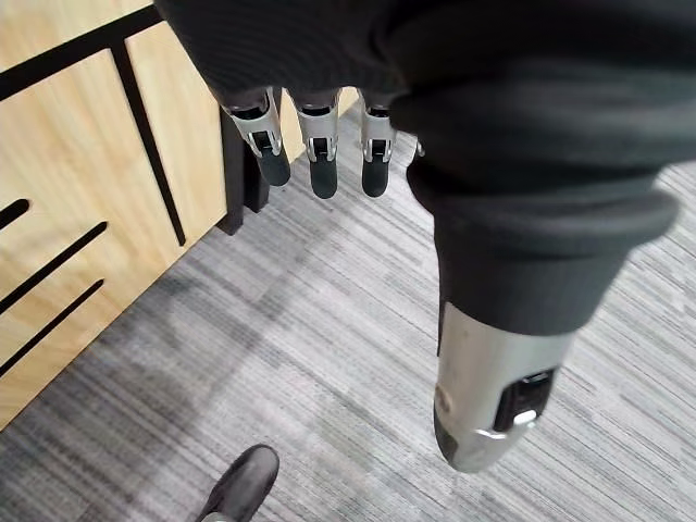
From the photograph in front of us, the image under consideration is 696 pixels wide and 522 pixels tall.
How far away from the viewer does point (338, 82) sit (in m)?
0.074

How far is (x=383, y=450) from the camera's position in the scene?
0.619 metres

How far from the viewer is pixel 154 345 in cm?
62.8

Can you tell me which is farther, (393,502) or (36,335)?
(393,502)

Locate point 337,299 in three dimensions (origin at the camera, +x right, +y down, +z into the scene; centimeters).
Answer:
(-4.5, 6.3, 72.7)

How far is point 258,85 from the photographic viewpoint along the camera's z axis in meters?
0.083

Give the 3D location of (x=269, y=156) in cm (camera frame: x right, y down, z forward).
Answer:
(-4.2, -5.5, 15.6)

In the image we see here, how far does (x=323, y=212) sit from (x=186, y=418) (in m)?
0.520

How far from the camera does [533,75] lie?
45mm

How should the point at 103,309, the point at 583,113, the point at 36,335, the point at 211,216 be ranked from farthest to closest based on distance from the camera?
the point at 211,216 → the point at 103,309 → the point at 36,335 → the point at 583,113

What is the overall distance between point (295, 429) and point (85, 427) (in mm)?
352

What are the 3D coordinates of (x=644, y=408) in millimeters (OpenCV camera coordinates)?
(641, 307, 734)

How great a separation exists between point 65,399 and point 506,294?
29.95 inches

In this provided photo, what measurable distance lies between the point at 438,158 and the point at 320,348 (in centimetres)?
64.8

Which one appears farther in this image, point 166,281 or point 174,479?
point 166,281

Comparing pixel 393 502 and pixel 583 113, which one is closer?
pixel 583 113

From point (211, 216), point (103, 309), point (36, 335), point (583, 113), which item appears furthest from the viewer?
point (211, 216)

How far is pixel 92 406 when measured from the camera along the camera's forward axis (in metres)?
0.568

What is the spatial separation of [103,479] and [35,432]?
5.49 inches

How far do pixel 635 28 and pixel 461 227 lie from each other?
3.5 centimetres

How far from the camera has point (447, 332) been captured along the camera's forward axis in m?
0.083

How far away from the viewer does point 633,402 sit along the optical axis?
0.733 m

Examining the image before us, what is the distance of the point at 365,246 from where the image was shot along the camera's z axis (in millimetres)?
799
